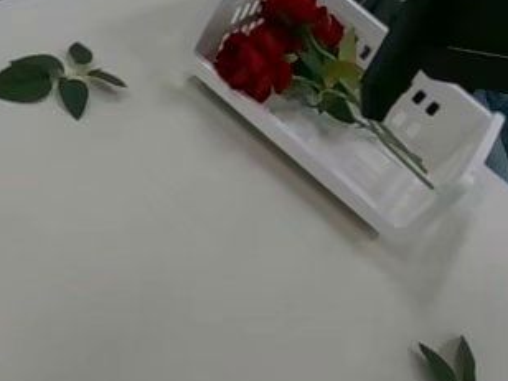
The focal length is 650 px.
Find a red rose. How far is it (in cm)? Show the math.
Pixel: (291, 4)
Edges: (263, 2), (317, 2)
Span in the image = 317 - 263 = 54 px
Actual span ≈ 7.2 cm
Distance from the camera = focal length × actual span / span in the image = 650 × 7.2 / 54 = 86.7 cm
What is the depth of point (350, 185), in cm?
75.0
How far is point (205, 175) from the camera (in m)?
0.708
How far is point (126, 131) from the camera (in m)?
0.696
